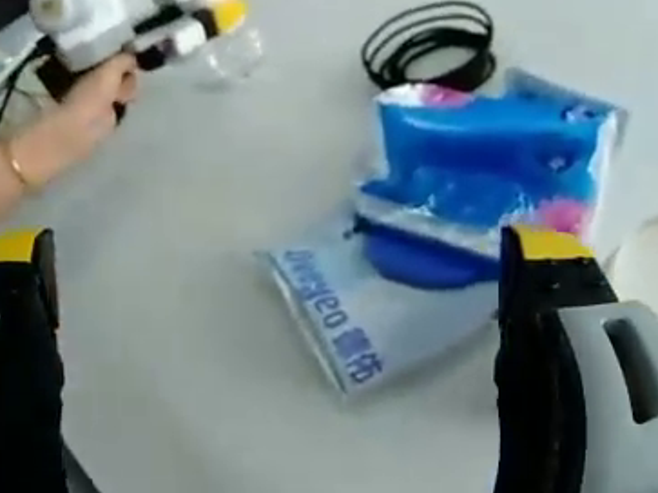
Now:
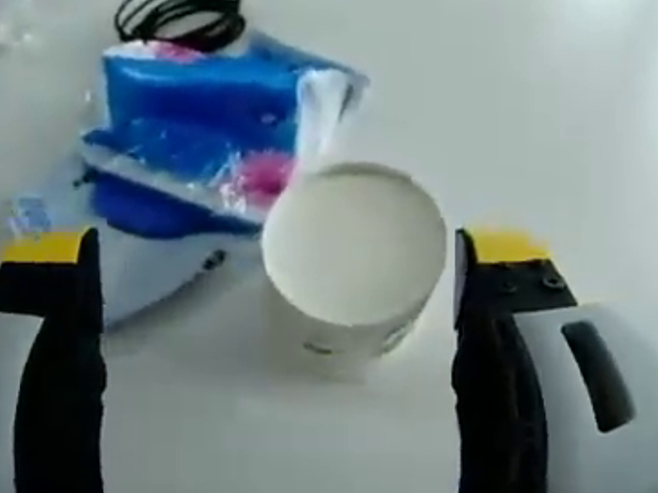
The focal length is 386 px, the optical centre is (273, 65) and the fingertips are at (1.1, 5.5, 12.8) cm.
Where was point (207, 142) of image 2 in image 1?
[499, 192]
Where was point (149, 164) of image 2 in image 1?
[438, 216]
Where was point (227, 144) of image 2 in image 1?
[520, 193]
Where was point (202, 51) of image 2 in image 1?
[465, 92]
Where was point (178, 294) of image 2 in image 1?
[465, 345]
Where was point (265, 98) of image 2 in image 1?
[559, 144]
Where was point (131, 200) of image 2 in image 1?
[407, 251]
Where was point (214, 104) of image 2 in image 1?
[503, 151]
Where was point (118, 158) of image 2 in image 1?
[402, 211]
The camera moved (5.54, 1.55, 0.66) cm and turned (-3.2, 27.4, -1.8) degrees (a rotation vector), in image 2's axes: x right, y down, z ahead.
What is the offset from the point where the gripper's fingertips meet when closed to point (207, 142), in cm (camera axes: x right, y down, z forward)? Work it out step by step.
Same point in image 1: (499, 192)
Lens distortion: too large to triangulate
Depth ≈ 19.0 cm
Right of the camera = (x - centre x) * depth / focal length = (207 - 273) * 19.0 / 386 = -3.2 cm
Down from the camera = (y - centre y) * depth / focal length = (142 - 65) * 19.0 / 386 = 3.8 cm
Offset = (right, down, depth) - fingertips = (-3.2, 3.8, 19.0) - (1.1, 5.5, 12.8) = (-4.3, -1.7, 6.2) cm
Between the fingers? no
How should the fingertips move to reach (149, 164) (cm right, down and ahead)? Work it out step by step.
Same point in image 1: (438, 216)
Lens distortion: too large to triangulate
Depth ≈ 18.8 cm
Right of the camera ≈ -6.4 cm
Down from the camera ≈ 5.1 cm
Offset = (right, down, depth) - fingertips = (-6.4, 5.1, 18.8) - (1.1, 5.5, 12.8) = (-7.5, -0.4, 6.0) cm
Between the fingers? no
